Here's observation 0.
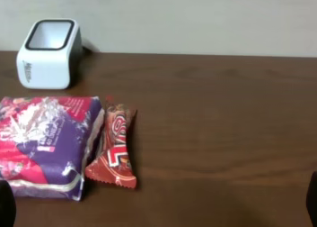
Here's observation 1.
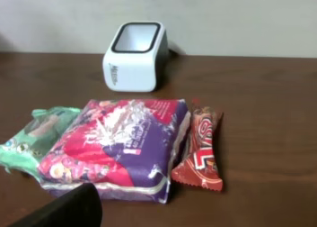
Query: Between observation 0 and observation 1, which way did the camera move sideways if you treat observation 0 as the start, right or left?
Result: left
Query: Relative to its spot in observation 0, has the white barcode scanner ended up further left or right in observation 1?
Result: right
